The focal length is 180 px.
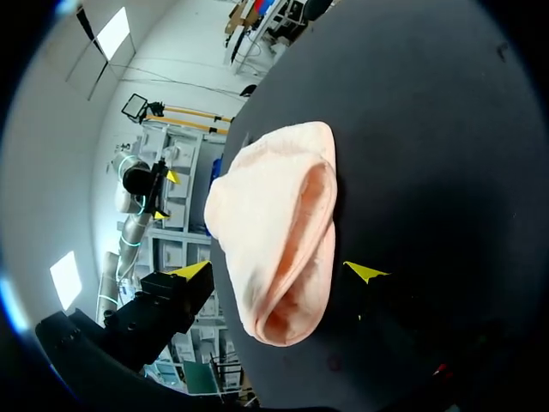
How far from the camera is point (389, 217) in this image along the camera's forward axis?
0.088 metres

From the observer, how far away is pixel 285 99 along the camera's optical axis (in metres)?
0.241

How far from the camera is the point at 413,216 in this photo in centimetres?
7.4

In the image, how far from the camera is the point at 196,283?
0.273 feet

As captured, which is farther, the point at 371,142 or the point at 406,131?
the point at 371,142

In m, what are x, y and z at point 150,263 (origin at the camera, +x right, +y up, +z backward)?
(-1.519, -0.718, -1.664)

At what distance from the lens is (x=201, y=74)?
1.885 metres

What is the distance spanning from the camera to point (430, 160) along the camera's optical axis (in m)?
0.066

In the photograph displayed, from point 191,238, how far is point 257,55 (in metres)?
2.475

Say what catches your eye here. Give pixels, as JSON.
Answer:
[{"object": "towel", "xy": [270, 197]}]

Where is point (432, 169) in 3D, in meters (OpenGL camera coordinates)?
(0.077, 0.017, -0.065)

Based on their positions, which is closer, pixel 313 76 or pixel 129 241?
pixel 313 76

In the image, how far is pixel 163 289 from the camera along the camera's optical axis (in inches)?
2.47

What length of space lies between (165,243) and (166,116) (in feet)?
5.040

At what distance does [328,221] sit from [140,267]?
7.766ft

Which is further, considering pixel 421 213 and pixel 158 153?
pixel 158 153

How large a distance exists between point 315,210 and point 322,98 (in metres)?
0.117

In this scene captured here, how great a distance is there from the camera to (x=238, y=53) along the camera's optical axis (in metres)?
1.658
